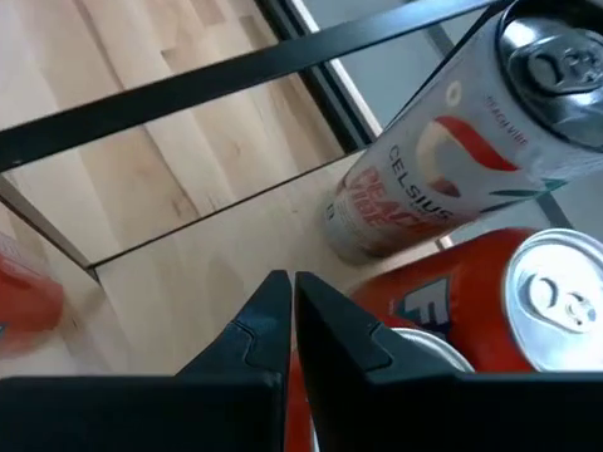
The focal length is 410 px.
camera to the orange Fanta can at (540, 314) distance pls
13.7 centimetres.

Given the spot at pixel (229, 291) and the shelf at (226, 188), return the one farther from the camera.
The shelf at (226, 188).

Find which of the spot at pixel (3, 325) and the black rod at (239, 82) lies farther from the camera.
The spot at pixel (3, 325).

